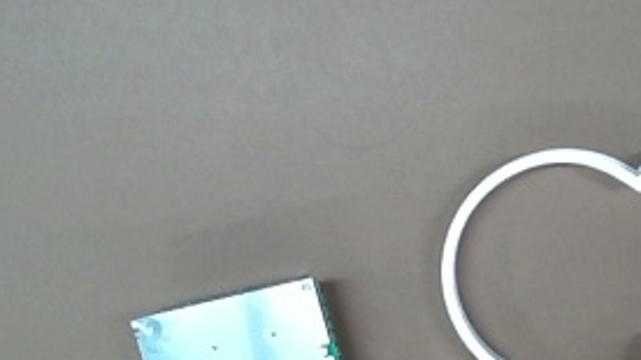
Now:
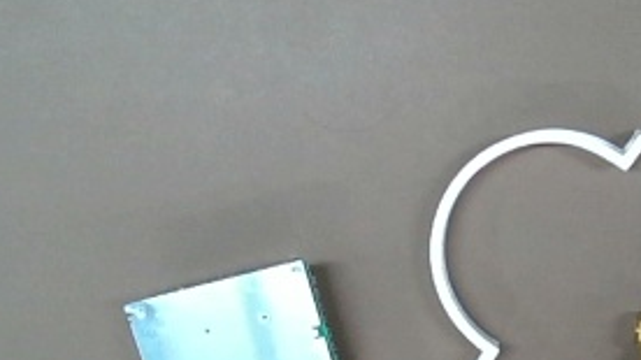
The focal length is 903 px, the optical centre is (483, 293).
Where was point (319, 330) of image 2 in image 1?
[328, 349]
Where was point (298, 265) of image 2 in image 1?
[307, 283]
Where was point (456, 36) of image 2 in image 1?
[470, 53]
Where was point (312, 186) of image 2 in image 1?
[322, 203]
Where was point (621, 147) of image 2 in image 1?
[635, 168]
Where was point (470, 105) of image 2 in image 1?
[483, 123]
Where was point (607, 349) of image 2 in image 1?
out of view
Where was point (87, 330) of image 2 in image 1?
[92, 345]
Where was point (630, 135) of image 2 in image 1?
out of view
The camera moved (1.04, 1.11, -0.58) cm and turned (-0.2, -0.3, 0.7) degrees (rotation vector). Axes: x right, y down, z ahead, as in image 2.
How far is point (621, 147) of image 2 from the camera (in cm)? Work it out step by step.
In image 1: (635, 168)
Lens distortion: small
Without the rotation = (635, 168) rotated by (0.2, 0.3, -0.7) degrees = (638, 163)
Parallax in x = 638 - 621 = 17 px
Pixels from centre = 638 - 483 = 155 px
Depth = (focal length * move right - pixels from centre * move ahead) / parallax = (903 * 1.04 - 155 * (-0.58)) / 17 = (939.12 - (-89.9)) / 17 = 1029.02 / 17 = 60.5 cm
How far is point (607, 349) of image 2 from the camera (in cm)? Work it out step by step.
In image 1: out of view, so can't triangulate
Depth ~ 63.6 cm
